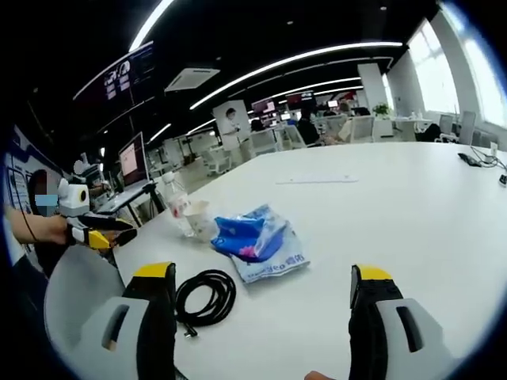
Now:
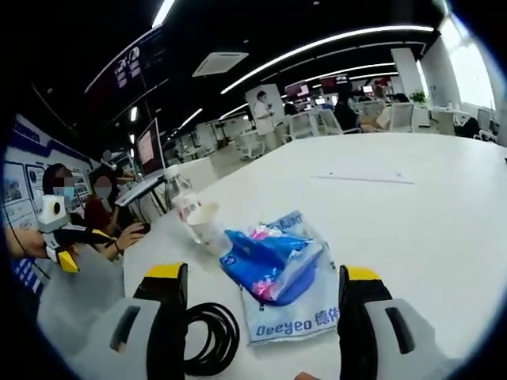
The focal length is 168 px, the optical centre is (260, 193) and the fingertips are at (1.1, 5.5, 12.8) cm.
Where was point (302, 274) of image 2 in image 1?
[273, 238]
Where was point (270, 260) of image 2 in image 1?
[251, 234]
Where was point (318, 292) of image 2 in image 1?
[286, 248]
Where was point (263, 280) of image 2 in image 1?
[247, 246]
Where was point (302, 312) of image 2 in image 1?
[277, 260]
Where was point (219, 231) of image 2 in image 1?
[210, 220]
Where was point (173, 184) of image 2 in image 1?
[171, 187]
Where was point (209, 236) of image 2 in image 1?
[202, 224]
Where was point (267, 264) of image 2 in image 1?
[249, 237]
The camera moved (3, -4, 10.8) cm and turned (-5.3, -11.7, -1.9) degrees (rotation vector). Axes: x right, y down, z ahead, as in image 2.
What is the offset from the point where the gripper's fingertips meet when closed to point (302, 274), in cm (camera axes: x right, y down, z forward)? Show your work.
Match in image 1: (273, 238)
Lens distortion: too large to triangulate
Depth by eye ~ 18.8 cm
Right of the camera ~ 5.2 cm
Down from the camera ~ 10.2 cm
Offset = (right, down, depth) - fingertips = (5.2, 10.2, 18.8) - (1.1, 5.5, 12.8) = (4.1, 4.7, 6.0) cm
Is that point where the fingertips would close? no
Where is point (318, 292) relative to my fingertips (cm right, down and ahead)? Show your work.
Match in image 1: (286, 248)
Lens distortion: too large to triangulate
Depth by eye ~ 15.6 cm
Right of the camera ~ 6.5 cm
Down from the camera ~ 11.2 cm
Offset = (right, down, depth) - fingertips = (6.5, 11.2, 15.6) - (1.1, 5.5, 12.8) = (5.4, 5.7, 2.8) cm
Is that point where the fingertips would close? no
